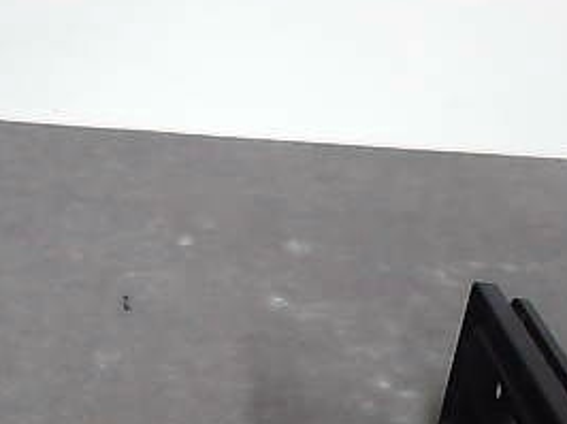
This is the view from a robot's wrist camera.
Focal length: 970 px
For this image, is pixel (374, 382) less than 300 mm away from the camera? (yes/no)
no
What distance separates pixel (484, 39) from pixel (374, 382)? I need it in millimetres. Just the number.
369
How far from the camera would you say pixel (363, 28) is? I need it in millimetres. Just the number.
717
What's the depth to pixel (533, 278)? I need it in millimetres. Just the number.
557
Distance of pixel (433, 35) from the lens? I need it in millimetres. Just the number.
722
